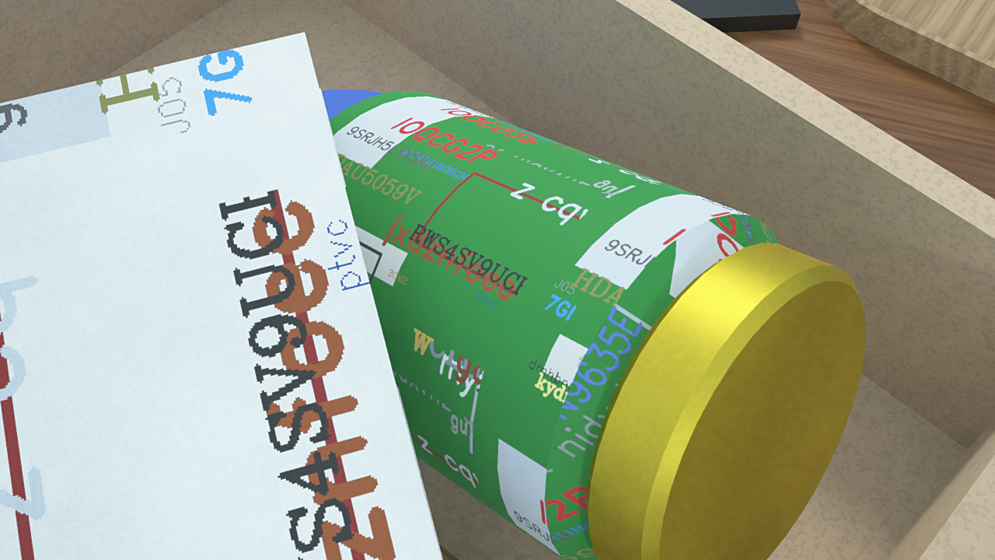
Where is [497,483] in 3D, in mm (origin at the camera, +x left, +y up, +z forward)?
(0, -35, 184)

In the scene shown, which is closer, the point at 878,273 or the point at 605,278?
the point at 605,278

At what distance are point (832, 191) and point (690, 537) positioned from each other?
0.124 meters

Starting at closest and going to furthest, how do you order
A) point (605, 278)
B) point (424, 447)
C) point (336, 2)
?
point (605, 278)
point (424, 447)
point (336, 2)

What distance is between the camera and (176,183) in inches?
7.33

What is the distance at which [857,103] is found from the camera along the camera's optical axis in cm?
36.5

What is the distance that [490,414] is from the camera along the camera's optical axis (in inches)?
7.05

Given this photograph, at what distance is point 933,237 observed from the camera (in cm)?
25.1

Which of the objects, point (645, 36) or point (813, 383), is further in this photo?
point (645, 36)

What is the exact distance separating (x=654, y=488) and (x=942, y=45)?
10.45 inches

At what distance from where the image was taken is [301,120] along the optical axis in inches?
7.51

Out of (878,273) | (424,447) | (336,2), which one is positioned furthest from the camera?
(336,2)

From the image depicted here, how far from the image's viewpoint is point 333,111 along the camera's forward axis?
31.7 cm

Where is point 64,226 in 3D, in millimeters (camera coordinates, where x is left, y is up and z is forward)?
(75, 9, 183)

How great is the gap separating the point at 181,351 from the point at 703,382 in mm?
85

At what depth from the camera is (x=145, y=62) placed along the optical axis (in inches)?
14.12

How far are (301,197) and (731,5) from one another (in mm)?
242

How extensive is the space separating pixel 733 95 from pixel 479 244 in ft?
0.365

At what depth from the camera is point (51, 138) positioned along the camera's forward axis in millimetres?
189

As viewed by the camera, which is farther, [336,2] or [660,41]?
[336,2]

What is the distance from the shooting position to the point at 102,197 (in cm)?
18.5

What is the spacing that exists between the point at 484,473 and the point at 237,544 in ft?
0.145

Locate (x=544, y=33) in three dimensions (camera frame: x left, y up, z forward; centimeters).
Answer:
(-1.4, 7.2, 30.8)
